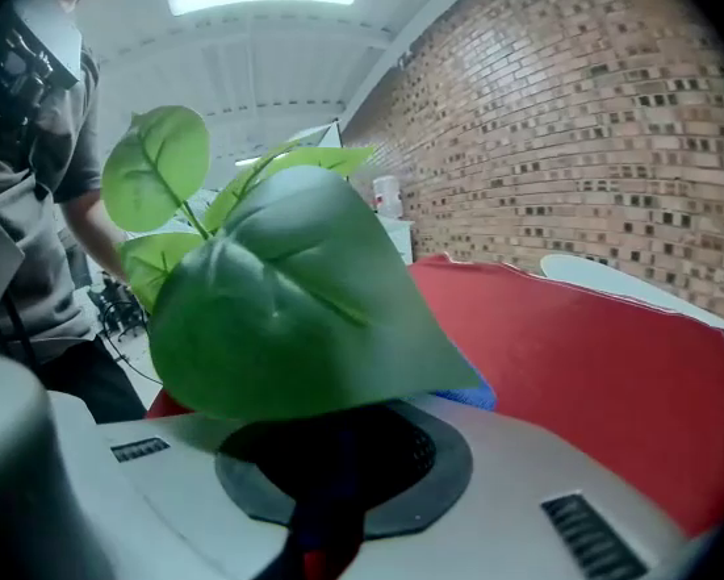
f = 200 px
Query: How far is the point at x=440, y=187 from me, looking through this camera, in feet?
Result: ~5.3 feet
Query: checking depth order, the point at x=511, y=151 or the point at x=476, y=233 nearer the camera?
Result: the point at x=511, y=151
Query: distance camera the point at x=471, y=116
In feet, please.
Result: ~3.5 feet
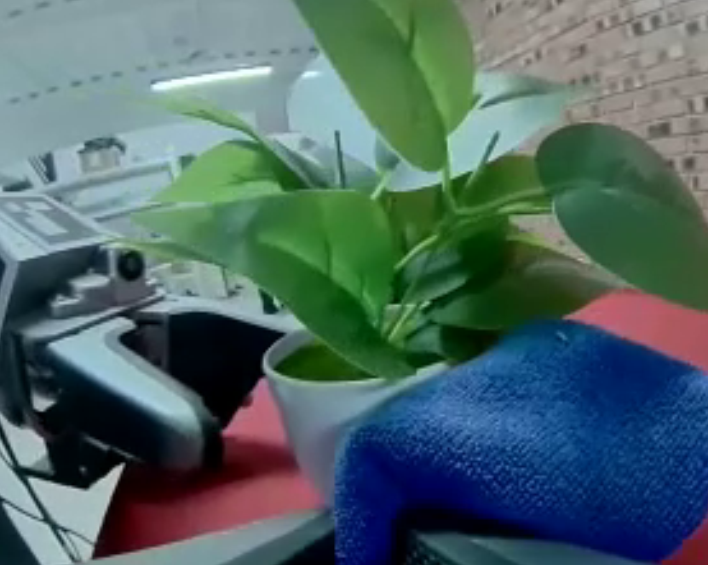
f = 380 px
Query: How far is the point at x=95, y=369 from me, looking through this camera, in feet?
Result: ~0.5 feet
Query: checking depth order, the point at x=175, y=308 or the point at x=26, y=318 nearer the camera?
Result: the point at x=26, y=318
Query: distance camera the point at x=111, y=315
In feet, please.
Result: ~0.6 feet
